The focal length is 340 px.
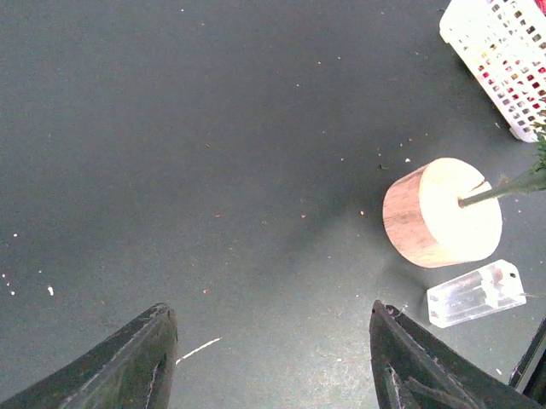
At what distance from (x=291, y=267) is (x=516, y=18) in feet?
1.16

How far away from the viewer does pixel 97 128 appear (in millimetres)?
256

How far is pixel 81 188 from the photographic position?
0.24 m

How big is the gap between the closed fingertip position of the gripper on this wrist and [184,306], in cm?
16.5

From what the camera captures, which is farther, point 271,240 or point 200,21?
point 200,21

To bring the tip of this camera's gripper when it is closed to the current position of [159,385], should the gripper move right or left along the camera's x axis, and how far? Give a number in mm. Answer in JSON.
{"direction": "left", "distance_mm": 29}

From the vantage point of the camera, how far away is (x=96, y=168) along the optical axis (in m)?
0.25

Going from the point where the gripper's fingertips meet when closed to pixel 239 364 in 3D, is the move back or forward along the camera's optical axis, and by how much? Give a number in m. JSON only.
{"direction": "forward", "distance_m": 0.147}

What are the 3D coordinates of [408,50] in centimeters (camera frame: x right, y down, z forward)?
(16.3, -19.0, 40.3)

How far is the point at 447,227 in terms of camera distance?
27.7 cm

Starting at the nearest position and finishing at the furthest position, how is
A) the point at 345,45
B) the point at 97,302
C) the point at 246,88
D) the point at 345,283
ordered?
1. the point at 97,302
2. the point at 345,283
3. the point at 246,88
4. the point at 345,45

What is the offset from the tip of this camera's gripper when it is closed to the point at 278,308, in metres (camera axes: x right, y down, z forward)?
(0.003, 0.047, 0.168)

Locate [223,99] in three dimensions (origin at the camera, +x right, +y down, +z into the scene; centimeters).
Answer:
(-4.5, -9.7, 30.0)

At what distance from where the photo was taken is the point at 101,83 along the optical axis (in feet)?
0.88

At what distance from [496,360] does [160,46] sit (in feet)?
1.40

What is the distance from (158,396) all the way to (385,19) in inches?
18.01

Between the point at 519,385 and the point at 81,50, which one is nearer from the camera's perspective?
the point at 81,50

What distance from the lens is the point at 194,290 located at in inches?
9.73

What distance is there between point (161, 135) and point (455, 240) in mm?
258

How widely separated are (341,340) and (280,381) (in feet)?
0.20

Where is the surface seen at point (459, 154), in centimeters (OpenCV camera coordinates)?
(21.3, -6.0, 38.2)

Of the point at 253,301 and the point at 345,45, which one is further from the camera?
the point at 345,45

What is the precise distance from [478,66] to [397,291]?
1.021ft

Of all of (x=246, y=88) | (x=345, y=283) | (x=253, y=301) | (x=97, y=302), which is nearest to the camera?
(x=97, y=302)

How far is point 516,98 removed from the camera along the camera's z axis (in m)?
0.40

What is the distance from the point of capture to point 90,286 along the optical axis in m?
0.23

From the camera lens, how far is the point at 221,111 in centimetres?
29.6
